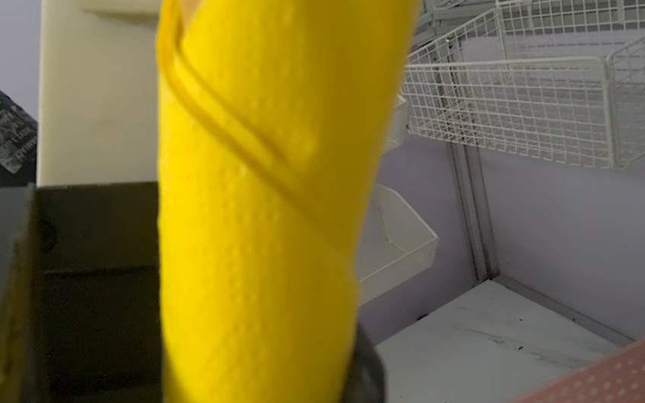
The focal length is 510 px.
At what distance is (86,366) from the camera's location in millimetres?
123

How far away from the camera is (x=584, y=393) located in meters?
0.58

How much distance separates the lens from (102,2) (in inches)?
4.88

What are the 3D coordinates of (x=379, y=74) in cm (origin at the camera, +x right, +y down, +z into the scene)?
(0.6, -1.3, 5.9)

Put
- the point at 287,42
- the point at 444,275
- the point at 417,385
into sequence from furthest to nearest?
1. the point at 444,275
2. the point at 417,385
3. the point at 287,42

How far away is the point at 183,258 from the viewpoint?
0.06 m

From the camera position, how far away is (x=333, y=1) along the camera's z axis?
0.179 ft

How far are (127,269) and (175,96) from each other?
0.08 metres

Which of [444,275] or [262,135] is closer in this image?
[262,135]

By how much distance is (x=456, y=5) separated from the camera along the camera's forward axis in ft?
2.45

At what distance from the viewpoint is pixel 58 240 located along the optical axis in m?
0.12

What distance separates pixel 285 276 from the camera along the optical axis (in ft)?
0.19

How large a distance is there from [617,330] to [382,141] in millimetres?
784

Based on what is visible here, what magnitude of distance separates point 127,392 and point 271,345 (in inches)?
3.33

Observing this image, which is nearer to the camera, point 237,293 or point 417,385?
point 237,293

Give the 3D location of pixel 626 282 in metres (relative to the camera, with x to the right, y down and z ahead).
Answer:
(0.361, 0.097, 0.698)

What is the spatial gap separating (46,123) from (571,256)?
0.75m

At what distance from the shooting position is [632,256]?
67.5cm

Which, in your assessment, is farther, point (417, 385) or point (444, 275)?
point (444, 275)

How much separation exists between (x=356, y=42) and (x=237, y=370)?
37mm

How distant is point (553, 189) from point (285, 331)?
745 millimetres

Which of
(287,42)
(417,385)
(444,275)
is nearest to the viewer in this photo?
(287,42)

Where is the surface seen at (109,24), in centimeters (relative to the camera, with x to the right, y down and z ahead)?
(-5.5, -4.2, 12.8)
